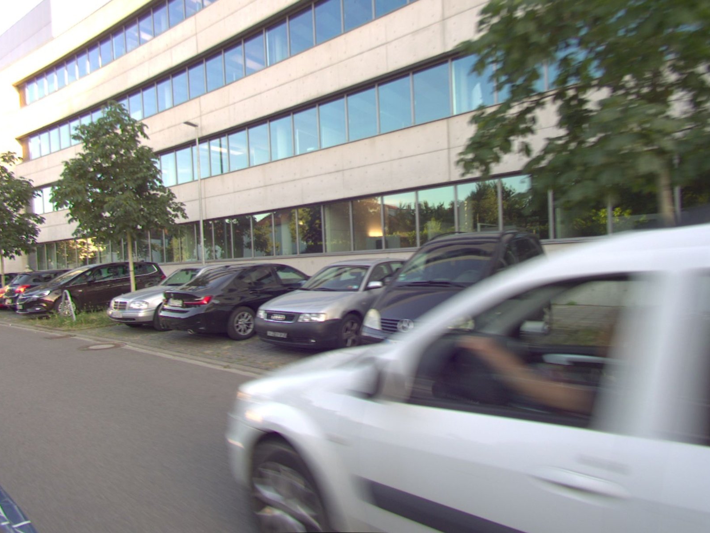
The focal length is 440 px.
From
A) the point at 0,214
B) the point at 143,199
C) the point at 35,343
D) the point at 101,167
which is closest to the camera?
the point at 35,343

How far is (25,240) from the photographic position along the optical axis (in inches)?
786

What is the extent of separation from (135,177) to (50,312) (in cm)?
498

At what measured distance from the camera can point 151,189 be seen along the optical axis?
500 inches

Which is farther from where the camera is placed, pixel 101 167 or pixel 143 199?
pixel 143 199

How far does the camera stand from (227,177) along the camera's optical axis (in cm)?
1790

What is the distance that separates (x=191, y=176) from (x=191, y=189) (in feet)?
2.64

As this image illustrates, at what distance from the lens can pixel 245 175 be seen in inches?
682

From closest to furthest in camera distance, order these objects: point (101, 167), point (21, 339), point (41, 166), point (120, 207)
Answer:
point (21, 339) < point (120, 207) < point (101, 167) < point (41, 166)

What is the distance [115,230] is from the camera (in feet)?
40.0

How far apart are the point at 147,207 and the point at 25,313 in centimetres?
522

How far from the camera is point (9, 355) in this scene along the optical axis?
7766mm

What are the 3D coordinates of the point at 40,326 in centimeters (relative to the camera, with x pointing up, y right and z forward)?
(-159, -874, 1164)

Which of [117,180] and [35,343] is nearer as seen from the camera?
[35,343]

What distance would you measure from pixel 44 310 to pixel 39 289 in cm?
87

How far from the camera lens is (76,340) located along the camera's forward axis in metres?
9.54

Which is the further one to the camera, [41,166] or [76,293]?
[41,166]

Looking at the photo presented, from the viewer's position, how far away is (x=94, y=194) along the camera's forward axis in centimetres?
1198

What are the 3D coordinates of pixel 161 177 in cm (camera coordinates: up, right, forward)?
(240, -557, 1209)

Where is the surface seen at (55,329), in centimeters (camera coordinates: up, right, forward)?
(-156, -778, 1089)

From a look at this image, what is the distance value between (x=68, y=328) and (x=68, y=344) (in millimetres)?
2194

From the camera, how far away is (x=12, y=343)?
915 cm

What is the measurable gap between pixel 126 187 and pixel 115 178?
0.46 m
